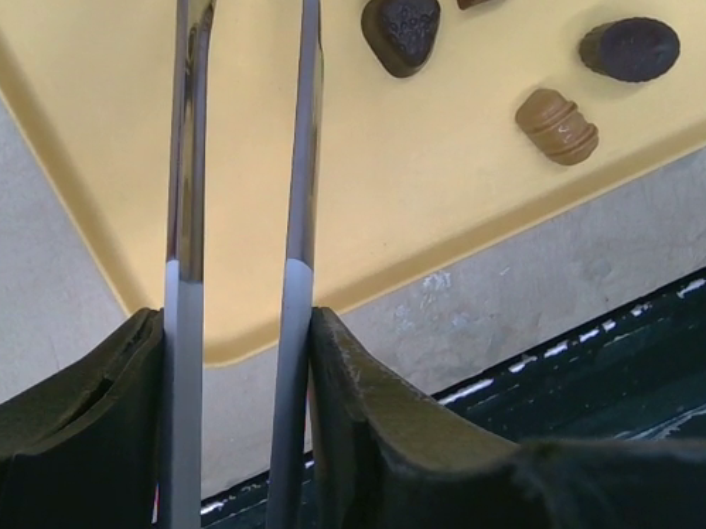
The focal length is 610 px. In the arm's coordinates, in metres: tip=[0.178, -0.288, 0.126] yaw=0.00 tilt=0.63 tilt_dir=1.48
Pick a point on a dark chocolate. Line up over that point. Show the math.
Dark chocolate: at (401, 14)
Spot straight below the gripper: (234, 222)
Gap right in the image ≈ 0.062 m
Gap up in the image ≈ 0.082 m
Image right, in the arm's axes = (cos(yaw), sin(yaw)) = (cos(0.00), sin(0.00)) = (1.000, 0.000)
Image up, in the arm's axes = (-sin(yaw), cos(yaw)) = (0.000, 1.000)
Move = gap right × image right + gap up × image up = 0.062 × (1.000, 0.000) + 0.082 × (0.000, 1.000) = (0.062, 0.082) m
New position = tip + move = (0.178, -0.288) + (0.062, 0.082) = (0.240, -0.206) m
Length of the move = √(0.062² + 0.082²) = 0.103 m
Already lined up (within 0.02 m)? 0.103 ≥ 0.02, so no
